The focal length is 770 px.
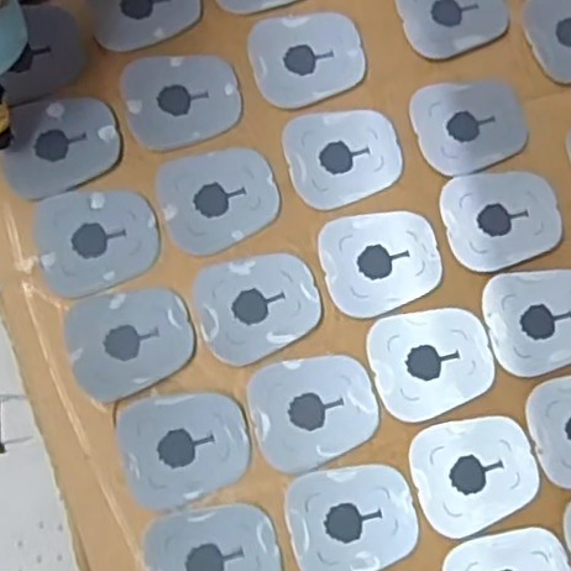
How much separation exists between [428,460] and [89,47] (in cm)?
17.9

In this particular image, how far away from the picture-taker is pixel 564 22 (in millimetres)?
281

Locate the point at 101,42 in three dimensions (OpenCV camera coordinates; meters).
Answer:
(-0.063, -0.084, 0.271)

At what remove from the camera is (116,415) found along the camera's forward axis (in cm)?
23.6

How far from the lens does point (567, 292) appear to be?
0.251m

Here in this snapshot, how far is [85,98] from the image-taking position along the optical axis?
26.4 cm

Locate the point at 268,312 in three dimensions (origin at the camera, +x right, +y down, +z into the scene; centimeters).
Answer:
(-0.5, 0.9, 24.7)

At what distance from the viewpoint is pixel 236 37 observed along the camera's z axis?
0.273 m

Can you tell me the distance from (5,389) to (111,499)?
50mm

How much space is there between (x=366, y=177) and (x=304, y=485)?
0.342 feet

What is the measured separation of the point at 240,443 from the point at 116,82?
0.129 m

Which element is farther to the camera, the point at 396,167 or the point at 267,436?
the point at 396,167

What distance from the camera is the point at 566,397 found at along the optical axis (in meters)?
0.241

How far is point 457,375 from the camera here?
9.58 inches

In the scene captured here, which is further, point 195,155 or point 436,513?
point 195,155

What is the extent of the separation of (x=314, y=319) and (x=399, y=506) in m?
0.064

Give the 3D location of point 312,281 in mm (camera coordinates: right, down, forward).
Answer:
(9, -1, 249)

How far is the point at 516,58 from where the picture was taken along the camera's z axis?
27.7 cm

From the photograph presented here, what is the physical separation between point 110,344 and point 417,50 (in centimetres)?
14.8

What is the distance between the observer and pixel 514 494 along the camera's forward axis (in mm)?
234

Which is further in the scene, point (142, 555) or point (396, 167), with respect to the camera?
point (396, 167)
